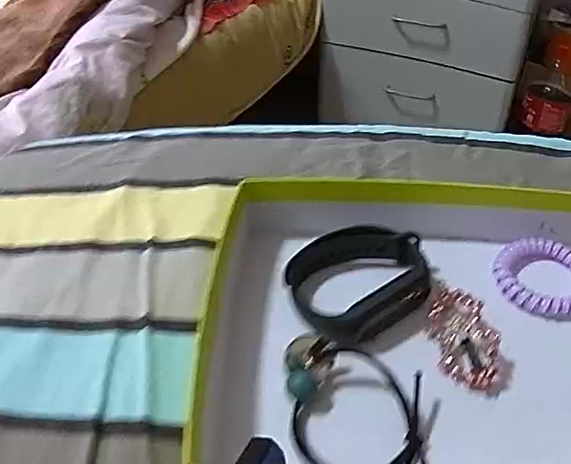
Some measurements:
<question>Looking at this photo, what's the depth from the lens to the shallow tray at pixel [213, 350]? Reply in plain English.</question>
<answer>From the lens, the shallow tray at pixel [213, 350] is about 20.9 cm away.</answer>
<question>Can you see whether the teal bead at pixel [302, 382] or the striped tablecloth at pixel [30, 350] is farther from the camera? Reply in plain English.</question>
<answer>When the teal bead at pixel [302, 382] and the striped tablecloth at pixel [30, 350] are compared by camera distance, the farther is the striped tablecloth.</answer>
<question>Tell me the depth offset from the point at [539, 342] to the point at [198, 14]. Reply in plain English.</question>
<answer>The difference in camera distance, the point at [198, 14] minus the point at [539, 342], is 60.6 cm.</answer>
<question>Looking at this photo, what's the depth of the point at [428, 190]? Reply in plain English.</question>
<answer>From where the picture was taken, the point at [428, 190] is about 26.3 cm away.</answer>
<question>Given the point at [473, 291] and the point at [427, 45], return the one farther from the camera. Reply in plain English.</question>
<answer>Between the point at [473, 291] and the point at [427, 45], the object deeper in the scene is the point at [427, 45].</answer>
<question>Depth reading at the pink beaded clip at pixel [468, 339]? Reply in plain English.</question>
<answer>Relative to the camera, the pink beaded clip at pixel [468, 339] sits at a depth of 22.3 cm.</answer>
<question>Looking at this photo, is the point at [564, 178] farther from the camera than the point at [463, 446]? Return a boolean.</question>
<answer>True</answer>
